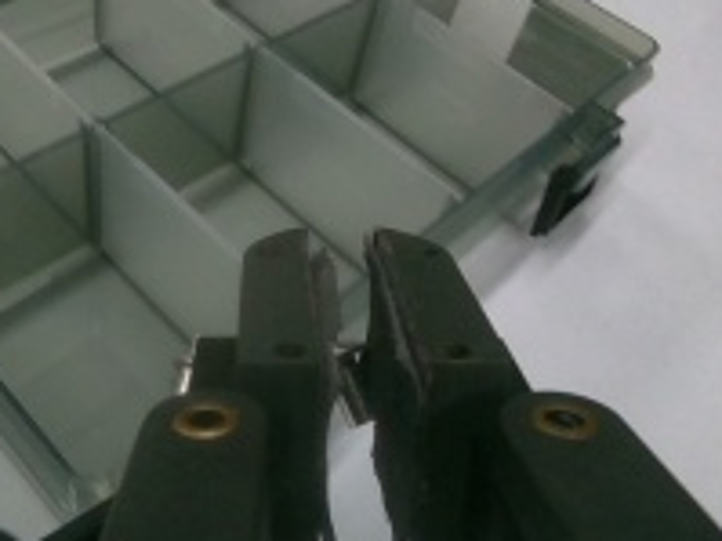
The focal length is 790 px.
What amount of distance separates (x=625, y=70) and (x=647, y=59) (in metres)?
0.010

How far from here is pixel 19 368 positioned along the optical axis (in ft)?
0.541

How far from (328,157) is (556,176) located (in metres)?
0.061

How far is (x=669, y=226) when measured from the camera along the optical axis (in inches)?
9.68

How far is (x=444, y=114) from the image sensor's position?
0.224 m

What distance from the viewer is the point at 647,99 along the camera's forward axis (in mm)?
284

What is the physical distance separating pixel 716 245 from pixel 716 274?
0.012 metres

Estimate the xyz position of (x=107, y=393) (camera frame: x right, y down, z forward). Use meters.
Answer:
(-0.055, 0.027, 0.167)

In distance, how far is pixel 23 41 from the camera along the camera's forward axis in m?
0.211

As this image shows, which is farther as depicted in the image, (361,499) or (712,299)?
(712,299)

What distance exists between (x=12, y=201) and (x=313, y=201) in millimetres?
77

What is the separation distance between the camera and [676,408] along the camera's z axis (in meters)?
0.205

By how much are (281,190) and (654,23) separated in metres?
0.187

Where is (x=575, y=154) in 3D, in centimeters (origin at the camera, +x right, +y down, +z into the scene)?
(5.4, -3.0, 20.9)

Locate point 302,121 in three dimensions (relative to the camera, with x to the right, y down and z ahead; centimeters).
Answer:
(-1.5, -3.6, 19.1)

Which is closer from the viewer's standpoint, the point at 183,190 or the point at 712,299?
the point at 183,190

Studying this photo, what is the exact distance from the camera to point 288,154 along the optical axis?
0.200m

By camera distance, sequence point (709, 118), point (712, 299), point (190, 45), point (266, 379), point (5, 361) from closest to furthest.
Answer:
1. point (266, 379)
2. point (5, 361)
3. point (190, 45)
4. point (712, 299)
5. point (709, 118)

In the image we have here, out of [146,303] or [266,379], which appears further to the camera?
[146,303]

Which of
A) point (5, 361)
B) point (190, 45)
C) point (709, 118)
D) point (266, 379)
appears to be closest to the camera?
point (266, 379)

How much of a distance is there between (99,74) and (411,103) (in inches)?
3.62

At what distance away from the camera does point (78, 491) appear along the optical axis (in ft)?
0.359

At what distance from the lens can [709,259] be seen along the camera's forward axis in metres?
0.241
